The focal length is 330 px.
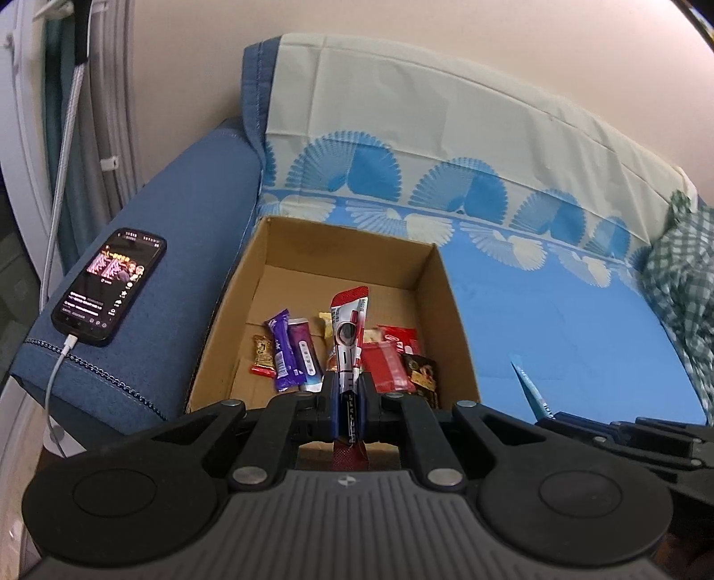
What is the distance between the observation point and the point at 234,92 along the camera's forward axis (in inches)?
30.24

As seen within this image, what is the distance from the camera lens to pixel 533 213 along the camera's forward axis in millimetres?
818

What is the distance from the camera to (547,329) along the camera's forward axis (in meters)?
0.616

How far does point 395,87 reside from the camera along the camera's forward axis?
2.105 ft

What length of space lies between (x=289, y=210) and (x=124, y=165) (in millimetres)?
593

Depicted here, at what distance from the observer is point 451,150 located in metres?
0.725

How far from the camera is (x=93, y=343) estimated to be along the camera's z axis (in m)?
0.238

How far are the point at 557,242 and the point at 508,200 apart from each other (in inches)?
9.17

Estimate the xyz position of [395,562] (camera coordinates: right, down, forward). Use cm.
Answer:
(0.7, 4.0, 3.8)

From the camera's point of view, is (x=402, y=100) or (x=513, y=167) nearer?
(x=402, y=100)

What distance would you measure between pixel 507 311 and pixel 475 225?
0.295 metres

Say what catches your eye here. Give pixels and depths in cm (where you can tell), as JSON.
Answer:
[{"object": "lit phone", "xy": [109, 285], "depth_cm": 27.9}, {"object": "green checked cloth", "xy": [682, 285]}, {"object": "open cardboard box", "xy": [446, 312], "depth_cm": 44.8}, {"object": "blue sofa armrest", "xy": [178, 232], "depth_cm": 39.5}]

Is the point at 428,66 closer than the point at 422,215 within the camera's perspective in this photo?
Yes

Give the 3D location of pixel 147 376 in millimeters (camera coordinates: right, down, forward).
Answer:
(-193, 74, 269)

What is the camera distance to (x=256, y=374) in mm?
406

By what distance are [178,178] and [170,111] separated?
1.750ft

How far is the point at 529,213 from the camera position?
32.19 inches

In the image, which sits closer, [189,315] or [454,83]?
[189,315]
